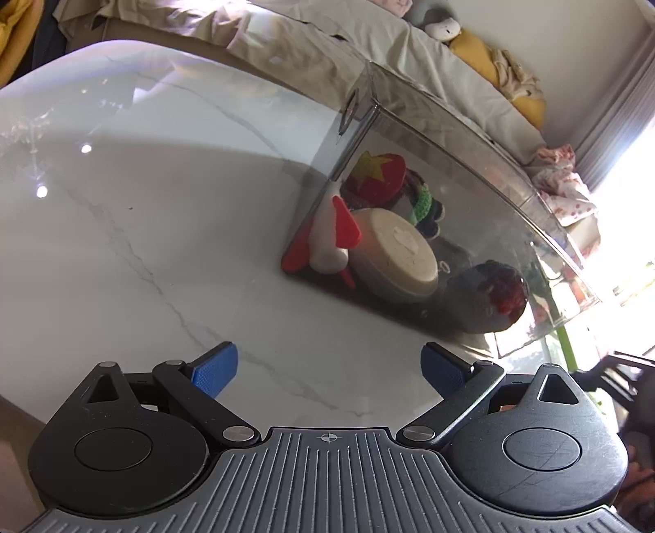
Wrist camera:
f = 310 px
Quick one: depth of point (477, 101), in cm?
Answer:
Around 128.6 cm.
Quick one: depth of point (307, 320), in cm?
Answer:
Around 21.8 cm.
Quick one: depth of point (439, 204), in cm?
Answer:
Around 17.9 cm.
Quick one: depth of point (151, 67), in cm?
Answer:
Around 33.5 cm.
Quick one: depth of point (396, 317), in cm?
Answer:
Around 26.2 cm.
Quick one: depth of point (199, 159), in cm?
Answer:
Around 26.3 cm.
